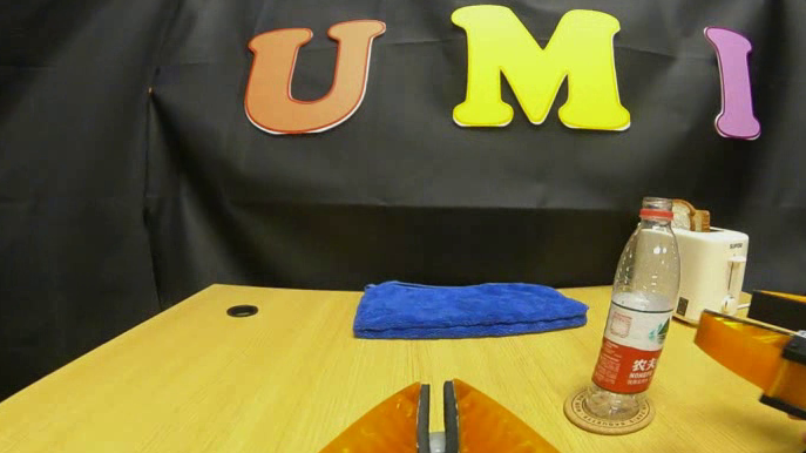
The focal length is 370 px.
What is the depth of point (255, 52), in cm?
64.8
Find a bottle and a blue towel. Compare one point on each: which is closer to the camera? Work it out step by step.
Bottle: at (648, 276), depth ≈ 25.0 cm
Blue towel: at (408, 311), depth ≈ 49.5 cm
Comparison: 25.0 < 49.5
Closer: bottle
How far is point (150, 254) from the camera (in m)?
0.64
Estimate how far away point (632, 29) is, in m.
0.58
